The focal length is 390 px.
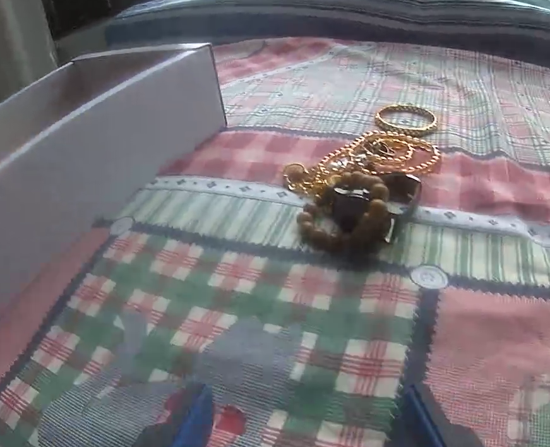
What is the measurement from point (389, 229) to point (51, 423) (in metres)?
0.235

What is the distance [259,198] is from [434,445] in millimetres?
245

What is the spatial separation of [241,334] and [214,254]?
0.073 m

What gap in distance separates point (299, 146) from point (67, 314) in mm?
244

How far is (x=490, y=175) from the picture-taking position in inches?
11.31

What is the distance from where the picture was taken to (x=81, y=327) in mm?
230

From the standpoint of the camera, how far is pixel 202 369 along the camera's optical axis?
0.195 m

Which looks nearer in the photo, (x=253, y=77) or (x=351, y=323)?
(x=351, y=323)

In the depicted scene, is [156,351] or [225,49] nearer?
[156,351]

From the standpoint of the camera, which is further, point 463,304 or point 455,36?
point 455,36

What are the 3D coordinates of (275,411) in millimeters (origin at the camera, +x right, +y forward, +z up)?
(-1, 171, -90)

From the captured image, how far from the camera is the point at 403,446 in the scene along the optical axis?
0.478 feet

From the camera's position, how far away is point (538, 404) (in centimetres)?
14.5

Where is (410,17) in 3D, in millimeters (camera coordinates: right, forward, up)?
(207, 540, 342)

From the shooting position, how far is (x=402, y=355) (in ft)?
0.596

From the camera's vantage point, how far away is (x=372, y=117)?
0.390 m

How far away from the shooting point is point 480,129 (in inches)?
13.85

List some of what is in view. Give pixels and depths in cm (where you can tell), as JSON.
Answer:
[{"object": "dark window ledge", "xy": [408, 7]}, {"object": "gold bangle", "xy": [405, 119]}, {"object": "dark stone", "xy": [350, 214], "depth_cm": 23.8}, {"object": "plaid patchwork cloth", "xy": [535, 322], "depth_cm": 17.9}, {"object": "white box", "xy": [17, 202], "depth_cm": 24.8}]
